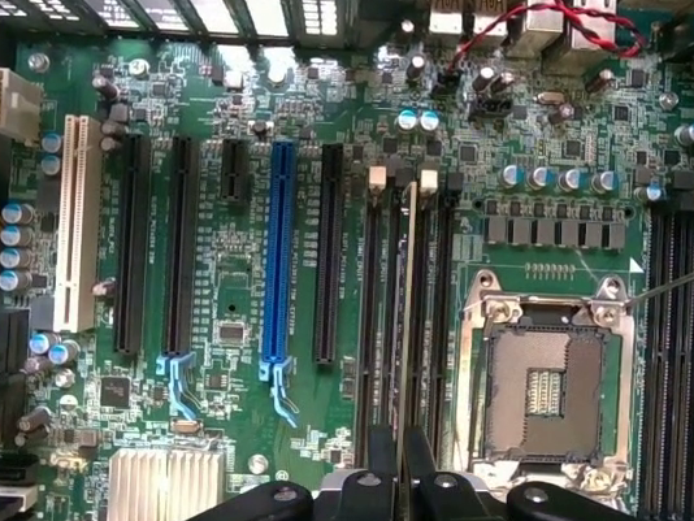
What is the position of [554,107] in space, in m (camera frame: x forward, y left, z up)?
(0.219, -0.090, 0.067)

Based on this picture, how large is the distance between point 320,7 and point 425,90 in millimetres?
59

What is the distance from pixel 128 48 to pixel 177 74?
2.4 centimetres

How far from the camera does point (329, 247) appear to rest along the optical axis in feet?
0.692

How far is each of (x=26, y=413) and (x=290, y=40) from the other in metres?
0.193

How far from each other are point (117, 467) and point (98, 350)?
0.160 feet

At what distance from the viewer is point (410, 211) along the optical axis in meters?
0.206

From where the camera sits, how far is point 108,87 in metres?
0.208

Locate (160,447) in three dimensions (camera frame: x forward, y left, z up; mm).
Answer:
(218, 79, -79)

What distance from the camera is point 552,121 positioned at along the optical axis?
0.711 feet

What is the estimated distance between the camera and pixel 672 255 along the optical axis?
0.219 metres

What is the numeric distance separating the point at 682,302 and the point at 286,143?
0.599 feet

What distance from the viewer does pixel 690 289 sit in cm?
21.6

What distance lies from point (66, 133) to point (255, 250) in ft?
0.283

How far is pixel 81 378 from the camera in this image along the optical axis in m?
0.218

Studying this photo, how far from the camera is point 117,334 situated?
0.693 feet

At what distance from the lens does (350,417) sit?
0.720 feet

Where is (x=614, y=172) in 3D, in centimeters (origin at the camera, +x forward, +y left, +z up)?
(21.9, -11.7, 3.9)
